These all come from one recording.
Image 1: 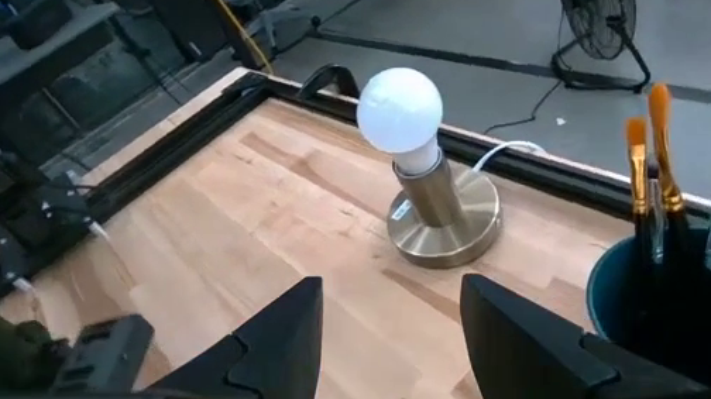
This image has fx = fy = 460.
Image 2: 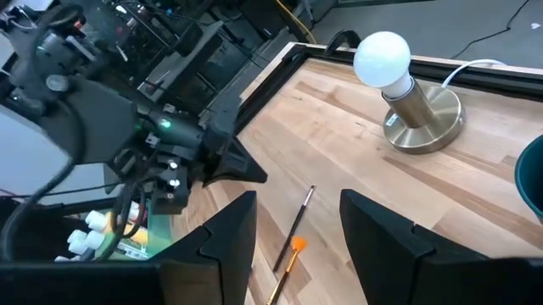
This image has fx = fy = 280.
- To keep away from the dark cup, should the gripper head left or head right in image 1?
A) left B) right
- A
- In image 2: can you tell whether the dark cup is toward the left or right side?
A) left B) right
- B
